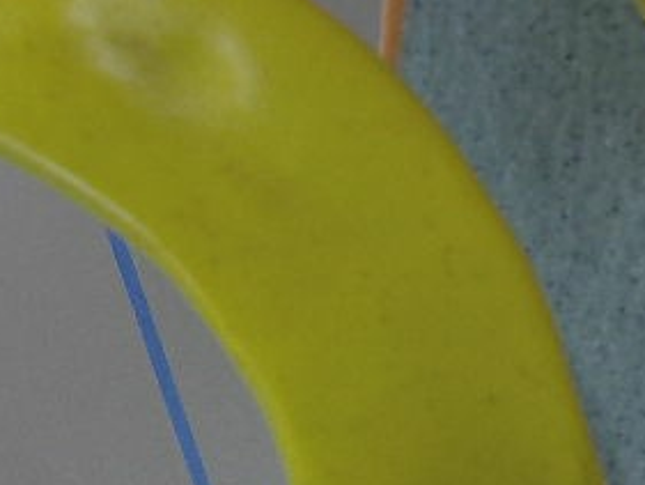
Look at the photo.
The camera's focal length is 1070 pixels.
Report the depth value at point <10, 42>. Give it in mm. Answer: 135 mm.
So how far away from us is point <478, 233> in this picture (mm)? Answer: 134 mm.
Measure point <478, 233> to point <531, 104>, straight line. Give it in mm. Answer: 47 mm.
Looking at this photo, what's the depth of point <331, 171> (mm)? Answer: 128 mm.
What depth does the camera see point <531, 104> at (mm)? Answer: 173 mm.
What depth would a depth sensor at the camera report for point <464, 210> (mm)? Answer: 134 mm.
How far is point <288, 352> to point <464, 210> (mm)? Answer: 28 mm.
